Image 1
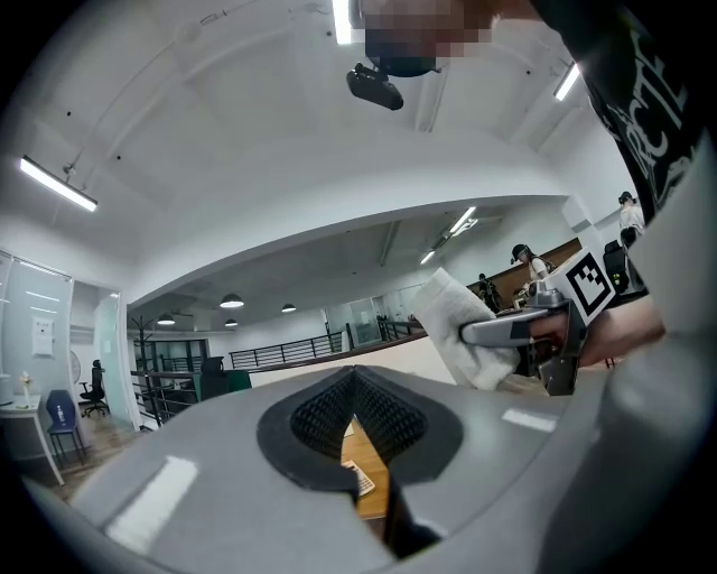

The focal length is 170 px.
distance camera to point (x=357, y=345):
7.77 m.
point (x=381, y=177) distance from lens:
1.68 m.
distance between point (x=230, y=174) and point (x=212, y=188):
0.33 m.
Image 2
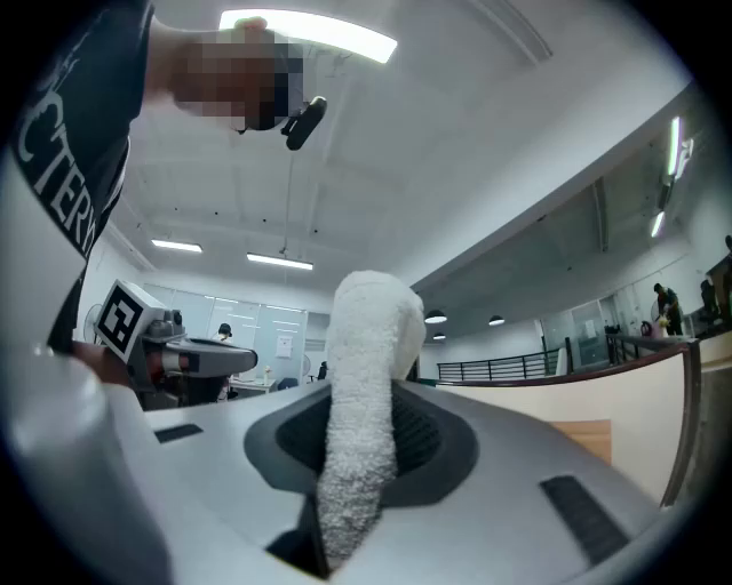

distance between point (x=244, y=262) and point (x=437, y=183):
4.33 m.
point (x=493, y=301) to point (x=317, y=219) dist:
6.98 m.
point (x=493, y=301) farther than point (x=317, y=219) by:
2.90 m.
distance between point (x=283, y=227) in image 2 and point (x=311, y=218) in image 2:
0.71 m.
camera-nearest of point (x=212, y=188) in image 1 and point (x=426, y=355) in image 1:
Point (x=426, y=355) in image 1.
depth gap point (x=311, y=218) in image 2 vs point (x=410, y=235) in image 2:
0.70 m.
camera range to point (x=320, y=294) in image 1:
7.28 m.
